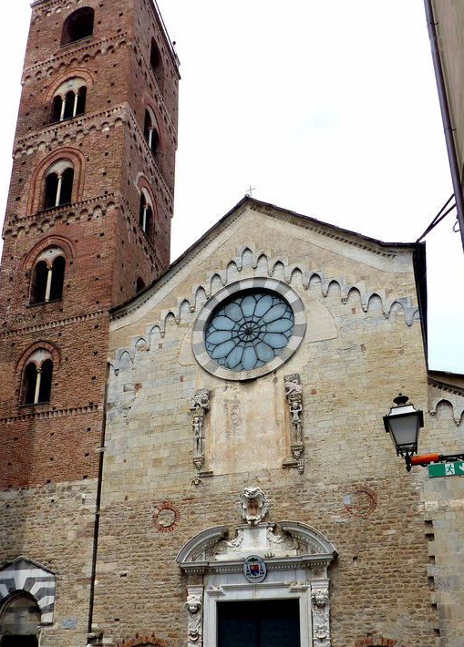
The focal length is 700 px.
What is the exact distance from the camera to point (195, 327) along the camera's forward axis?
53.4 ft

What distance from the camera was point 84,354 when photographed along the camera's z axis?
1729 cm

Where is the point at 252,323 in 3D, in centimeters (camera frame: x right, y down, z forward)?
(47, 1, 1586)

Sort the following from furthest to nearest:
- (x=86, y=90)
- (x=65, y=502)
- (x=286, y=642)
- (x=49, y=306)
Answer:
(x=86, y=90)
(x=49, y=306)
(x=65, y=502)
(x=286, y=642)

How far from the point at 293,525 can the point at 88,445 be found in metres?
5.31

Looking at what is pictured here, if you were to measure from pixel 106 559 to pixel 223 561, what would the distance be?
8.84 ft

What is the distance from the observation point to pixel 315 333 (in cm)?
1507

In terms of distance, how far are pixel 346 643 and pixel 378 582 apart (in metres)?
1.18

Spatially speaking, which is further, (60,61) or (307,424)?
(60,61)

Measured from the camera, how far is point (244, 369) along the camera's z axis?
604 inches

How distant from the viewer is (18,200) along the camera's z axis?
20.8m

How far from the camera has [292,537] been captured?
43.8 ft

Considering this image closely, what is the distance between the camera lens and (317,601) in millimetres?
12500

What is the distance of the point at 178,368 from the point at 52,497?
4.02 metres

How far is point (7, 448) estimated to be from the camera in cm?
1697

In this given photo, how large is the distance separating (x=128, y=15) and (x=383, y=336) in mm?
14407

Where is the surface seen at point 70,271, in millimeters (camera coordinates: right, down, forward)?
(-4288, -1393, 18779)

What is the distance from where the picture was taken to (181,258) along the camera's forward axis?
1724 centimetres

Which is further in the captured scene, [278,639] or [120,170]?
[120,170]

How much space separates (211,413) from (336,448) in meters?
2.88

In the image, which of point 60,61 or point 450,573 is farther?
point 60,61

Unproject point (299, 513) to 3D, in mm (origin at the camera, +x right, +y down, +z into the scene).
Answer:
(1295, 3649, 13490)

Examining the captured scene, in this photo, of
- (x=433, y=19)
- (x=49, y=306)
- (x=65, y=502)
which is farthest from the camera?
(x=49, y=306)
